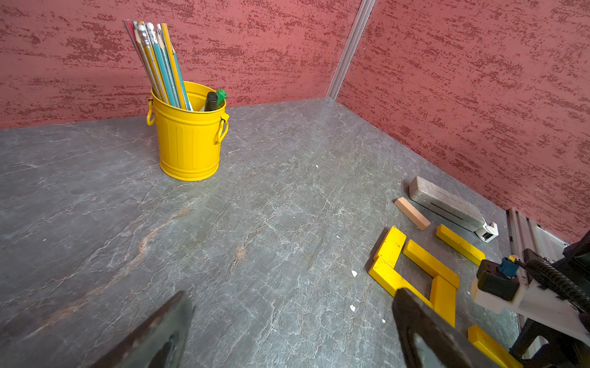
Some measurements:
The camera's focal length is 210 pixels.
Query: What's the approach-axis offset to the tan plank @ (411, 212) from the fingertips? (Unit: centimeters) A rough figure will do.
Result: Around 31 cm forward.
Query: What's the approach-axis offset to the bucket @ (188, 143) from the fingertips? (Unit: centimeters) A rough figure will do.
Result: Around 23 cm forward.
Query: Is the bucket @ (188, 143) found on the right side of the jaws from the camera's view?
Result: No.
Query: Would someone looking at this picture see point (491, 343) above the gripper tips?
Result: No.
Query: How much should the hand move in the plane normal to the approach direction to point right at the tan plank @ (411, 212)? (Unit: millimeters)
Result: Shift 261 mm to the right and 174 mm down.
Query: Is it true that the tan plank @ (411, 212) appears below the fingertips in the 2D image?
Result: No.
